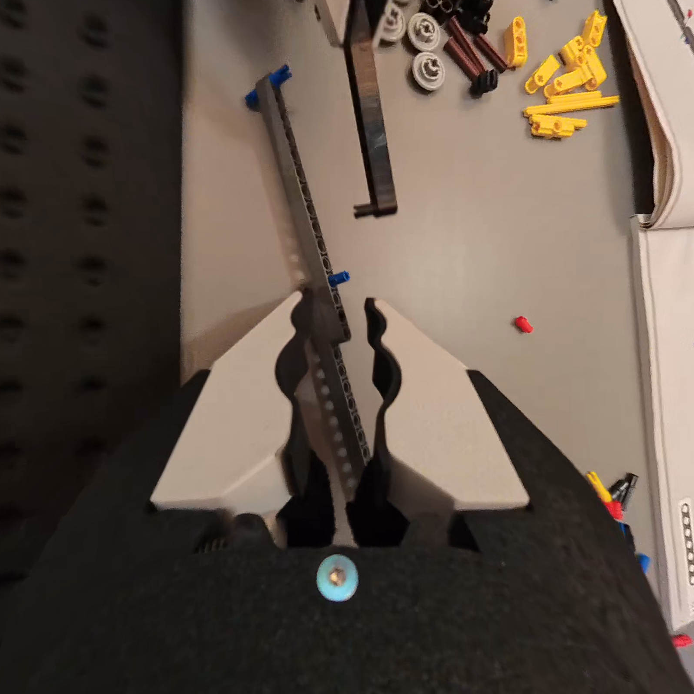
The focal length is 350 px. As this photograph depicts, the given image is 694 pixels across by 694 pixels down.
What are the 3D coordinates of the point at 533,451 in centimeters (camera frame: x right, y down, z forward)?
(3.9, 2.1, 7.3)

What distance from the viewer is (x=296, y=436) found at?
0.08 metres

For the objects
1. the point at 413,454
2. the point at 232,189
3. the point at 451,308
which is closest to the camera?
the point at 413,454

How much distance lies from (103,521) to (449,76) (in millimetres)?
237

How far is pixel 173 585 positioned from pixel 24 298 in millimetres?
121

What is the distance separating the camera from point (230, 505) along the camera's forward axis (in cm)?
6.4

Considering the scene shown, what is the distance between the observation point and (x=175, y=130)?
0.14m

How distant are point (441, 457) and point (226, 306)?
0.391 ft

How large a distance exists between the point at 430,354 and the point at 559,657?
67 mm

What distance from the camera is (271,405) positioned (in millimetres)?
83

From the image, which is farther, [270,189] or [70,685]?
[270,189]

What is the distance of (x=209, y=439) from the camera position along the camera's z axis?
75 millimetres

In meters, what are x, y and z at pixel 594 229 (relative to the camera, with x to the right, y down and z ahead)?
(0.154, -0.073, 0.216)

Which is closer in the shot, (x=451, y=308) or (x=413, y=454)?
(x=413, y=454)

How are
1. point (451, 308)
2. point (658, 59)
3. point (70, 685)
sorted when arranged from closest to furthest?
point (70, 685), point (451, 308), point (658, 59)

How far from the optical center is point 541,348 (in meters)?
0.21

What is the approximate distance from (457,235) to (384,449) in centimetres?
15.2

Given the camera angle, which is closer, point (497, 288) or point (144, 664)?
point (144, 664)

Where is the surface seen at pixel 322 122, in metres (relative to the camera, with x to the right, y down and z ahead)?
(-0.012, -0.109, 0.166)

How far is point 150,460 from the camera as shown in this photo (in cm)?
7.1

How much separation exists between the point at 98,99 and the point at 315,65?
0.10 meters

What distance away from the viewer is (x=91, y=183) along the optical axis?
123mm

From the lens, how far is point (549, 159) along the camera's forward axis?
0.20m
